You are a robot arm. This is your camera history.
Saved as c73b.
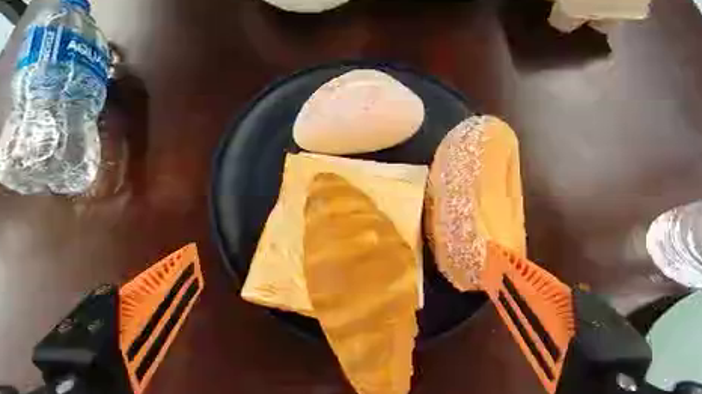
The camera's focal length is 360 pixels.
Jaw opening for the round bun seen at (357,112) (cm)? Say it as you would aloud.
Seven centimetres.
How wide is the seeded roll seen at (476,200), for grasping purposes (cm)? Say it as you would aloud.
Seven centimetres.
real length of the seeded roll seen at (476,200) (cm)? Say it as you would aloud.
Twelve centimetres.
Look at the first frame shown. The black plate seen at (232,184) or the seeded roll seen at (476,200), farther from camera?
The black plate.
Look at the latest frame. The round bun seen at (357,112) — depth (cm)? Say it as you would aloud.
Twenty-eight centimetres.
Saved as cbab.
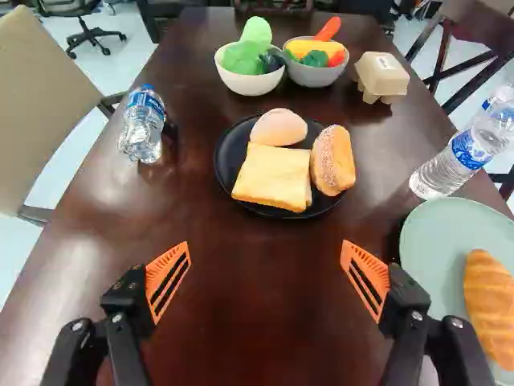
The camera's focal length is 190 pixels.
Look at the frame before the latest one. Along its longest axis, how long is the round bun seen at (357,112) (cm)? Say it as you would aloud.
Eleven centimetres.
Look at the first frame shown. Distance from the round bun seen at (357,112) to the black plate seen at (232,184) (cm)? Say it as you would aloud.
Twelve centimetres.
